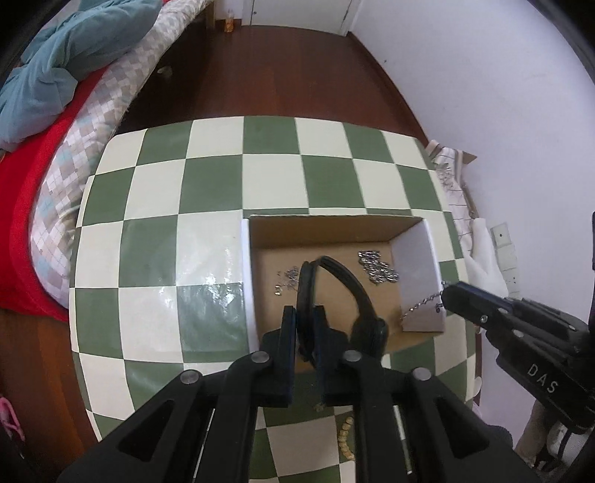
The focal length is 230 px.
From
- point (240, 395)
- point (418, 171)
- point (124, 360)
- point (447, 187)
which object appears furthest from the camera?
point (447, 187)

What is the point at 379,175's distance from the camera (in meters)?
0.307

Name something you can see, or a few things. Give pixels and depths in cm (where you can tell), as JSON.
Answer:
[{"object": "thin necklace", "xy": [286, 280]}, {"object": "green-and-cream checked table", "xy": [208, 185], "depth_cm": 25.0}, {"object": "black wristband", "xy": [345, 282], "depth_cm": 14.5}, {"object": "thick silver chain", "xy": [378, 268]}, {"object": "open cardboard box", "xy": [248, 282], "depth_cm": 15.9}, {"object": "wooden bead bracelet", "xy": [343, 442]}]

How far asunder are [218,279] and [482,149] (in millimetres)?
1038

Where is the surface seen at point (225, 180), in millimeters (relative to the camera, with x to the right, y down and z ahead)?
(-89, -88, 256)

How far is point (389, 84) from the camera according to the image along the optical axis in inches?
43.85

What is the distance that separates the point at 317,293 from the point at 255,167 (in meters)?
0.170

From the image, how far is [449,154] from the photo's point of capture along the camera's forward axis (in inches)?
23.05

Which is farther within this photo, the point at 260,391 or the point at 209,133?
the point at 209,133

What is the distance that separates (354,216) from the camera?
194 mm

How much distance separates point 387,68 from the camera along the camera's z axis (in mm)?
1090

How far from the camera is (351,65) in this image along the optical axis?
3.893 feet

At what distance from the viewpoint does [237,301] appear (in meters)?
0.223

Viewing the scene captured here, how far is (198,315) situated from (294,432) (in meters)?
0.166

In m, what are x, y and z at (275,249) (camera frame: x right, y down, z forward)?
(-0.026, -0.003, 0.244)

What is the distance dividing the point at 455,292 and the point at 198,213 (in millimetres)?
259

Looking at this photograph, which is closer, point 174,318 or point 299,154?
point 174,318

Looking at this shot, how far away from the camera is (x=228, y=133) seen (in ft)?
0.905
